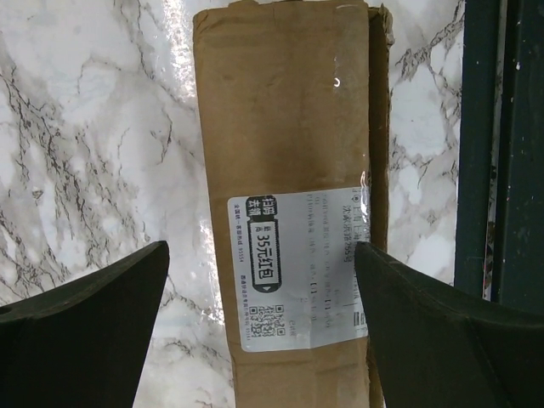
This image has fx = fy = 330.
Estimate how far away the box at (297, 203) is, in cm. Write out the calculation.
Physical span ≈ 7.0 cm
Endpoints: (210, 205), (369, 202)
Span in pixels = √((369 - 210)² + (205 - 202)²) = 159 px
Distance = focal length × physical span / span in pixels = 330 × 7.0 / 159 = 14.5 cm
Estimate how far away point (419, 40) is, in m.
0.207
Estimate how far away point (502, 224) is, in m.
0.245
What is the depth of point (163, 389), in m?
0.242
